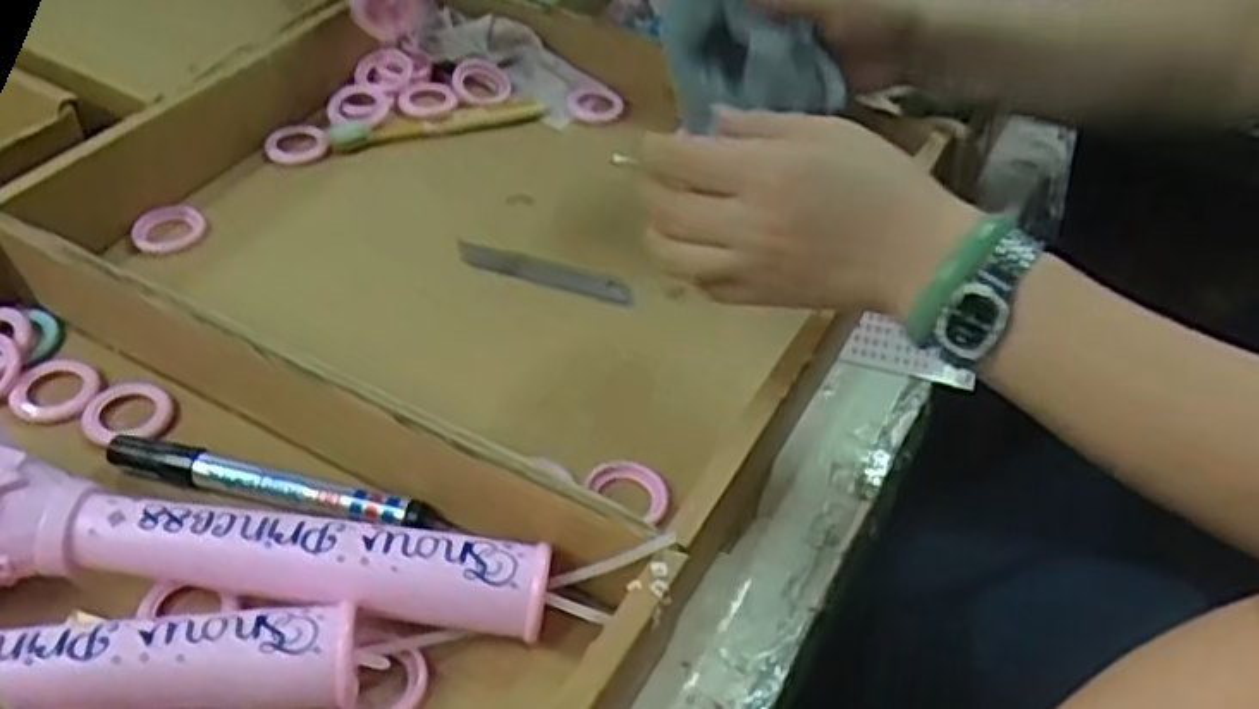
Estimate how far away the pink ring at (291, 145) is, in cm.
63.5
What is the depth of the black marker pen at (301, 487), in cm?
44.7
